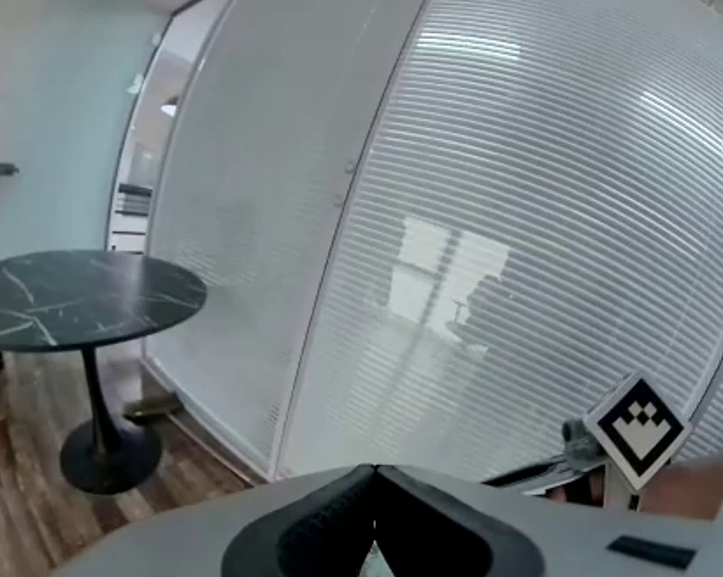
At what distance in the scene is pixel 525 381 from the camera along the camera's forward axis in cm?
56.3

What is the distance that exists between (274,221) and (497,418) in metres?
0.879

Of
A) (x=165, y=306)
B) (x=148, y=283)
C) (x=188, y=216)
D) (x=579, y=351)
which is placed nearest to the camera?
(x=579, y=351)

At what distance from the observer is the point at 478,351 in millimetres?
614

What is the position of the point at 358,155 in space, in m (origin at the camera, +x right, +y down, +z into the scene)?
(-0.009, -0.366, 0.710)

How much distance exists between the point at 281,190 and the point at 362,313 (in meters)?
0.471

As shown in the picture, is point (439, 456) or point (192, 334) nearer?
point (439, 456)

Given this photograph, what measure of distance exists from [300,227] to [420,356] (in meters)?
0.515

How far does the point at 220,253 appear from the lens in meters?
0.963

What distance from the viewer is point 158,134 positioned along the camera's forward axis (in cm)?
191.8

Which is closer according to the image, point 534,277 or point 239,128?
point 534,277

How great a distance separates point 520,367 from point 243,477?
1.095 metres

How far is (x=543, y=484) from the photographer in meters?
0.142

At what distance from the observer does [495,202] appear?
601 millimetres

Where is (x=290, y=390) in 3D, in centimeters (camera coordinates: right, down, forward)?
(-23.8, 33.0, 81.4)

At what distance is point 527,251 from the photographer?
0.572 metres

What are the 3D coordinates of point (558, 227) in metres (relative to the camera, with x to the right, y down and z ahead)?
(0.458, -0.161, 0.541)

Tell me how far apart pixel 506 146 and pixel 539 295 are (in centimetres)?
37.5

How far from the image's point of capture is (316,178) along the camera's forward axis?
77.4 centimetres

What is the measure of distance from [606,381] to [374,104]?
3.111ft

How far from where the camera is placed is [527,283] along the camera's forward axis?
0.571 metres

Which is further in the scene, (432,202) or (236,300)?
(236,300)

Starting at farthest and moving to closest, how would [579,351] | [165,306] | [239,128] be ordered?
[239,128], [165,306], [579,351]
